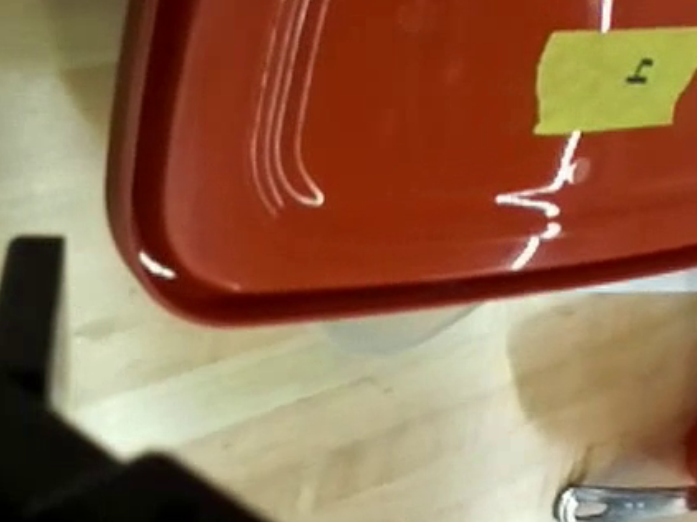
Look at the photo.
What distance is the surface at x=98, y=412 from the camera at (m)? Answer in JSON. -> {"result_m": 0.350}
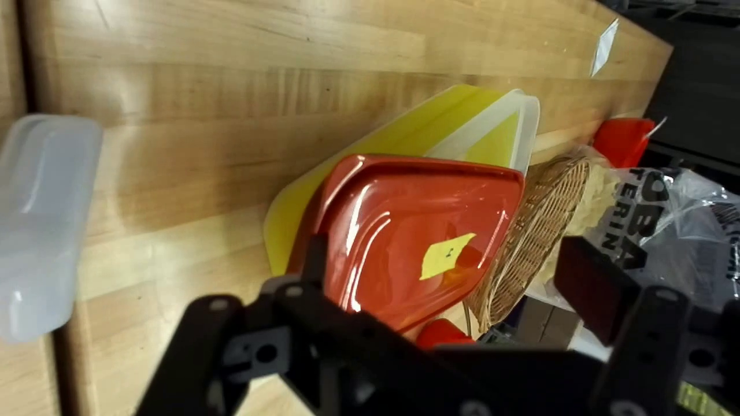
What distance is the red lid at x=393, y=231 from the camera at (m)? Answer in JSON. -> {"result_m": 0.208}
